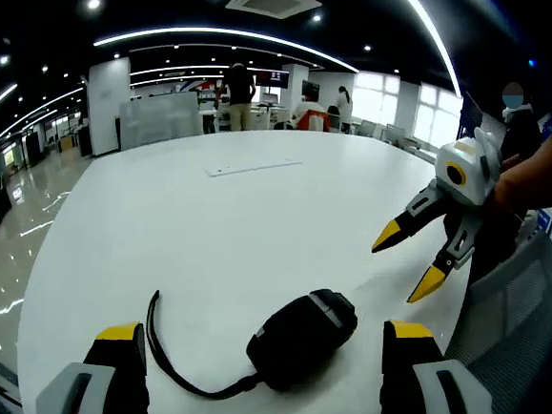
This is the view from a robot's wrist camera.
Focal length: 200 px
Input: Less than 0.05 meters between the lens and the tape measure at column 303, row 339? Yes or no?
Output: No
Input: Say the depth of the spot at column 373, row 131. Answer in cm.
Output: 465.5 centimeters
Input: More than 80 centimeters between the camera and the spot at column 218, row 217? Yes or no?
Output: No
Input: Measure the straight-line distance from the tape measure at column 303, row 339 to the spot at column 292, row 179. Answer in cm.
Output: 43.2 centimeters
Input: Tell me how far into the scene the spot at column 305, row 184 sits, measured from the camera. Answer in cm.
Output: 49.1 centimeters
